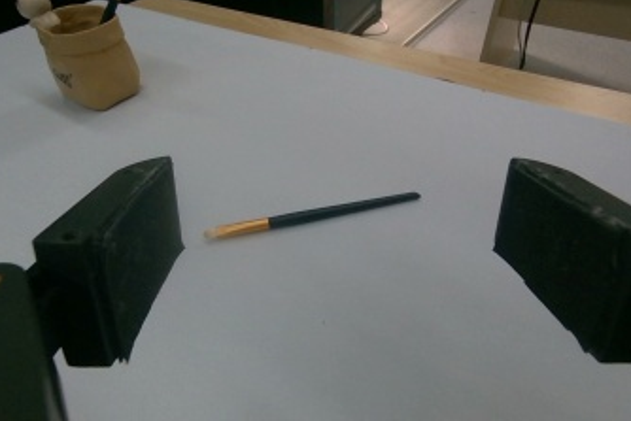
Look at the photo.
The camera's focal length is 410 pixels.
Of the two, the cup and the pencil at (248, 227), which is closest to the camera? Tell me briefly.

I'd say the pencil.

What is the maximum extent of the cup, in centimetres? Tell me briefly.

Roughly 10.4 centimeters at its longest.

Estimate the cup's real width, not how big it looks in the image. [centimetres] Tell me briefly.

About 7.3 centimeters across.

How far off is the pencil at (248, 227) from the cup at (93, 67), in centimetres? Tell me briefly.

approx 23.1 centimeters

